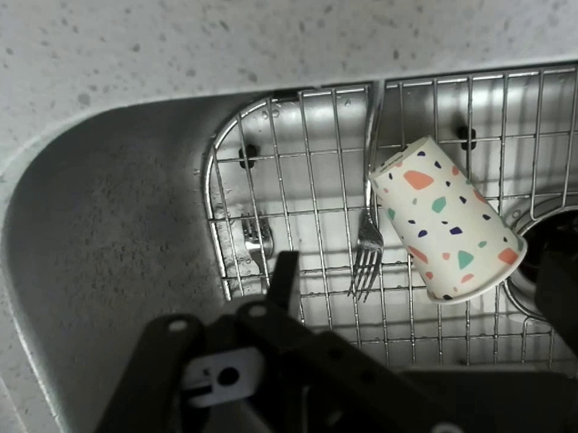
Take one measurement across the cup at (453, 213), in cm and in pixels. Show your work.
Actual span ~ 6.7 cm
Endpoints: (405, 248), (481, 195)
Span in pixels = sqrt((481 - 405)**2 + (248 - 195)**2) = 93 px
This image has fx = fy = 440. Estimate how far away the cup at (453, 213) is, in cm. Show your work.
Depth = focal length * actual span / span in pixels = 440 * 6.7 / 93 = 31.7 cm
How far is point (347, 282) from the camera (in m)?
0.442
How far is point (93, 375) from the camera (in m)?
0.269
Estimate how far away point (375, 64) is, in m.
0.142
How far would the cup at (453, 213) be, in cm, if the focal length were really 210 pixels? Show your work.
Depth = focal length * actual span / span in pixels = 210 * 6.7 / 93 = 15.1 cm
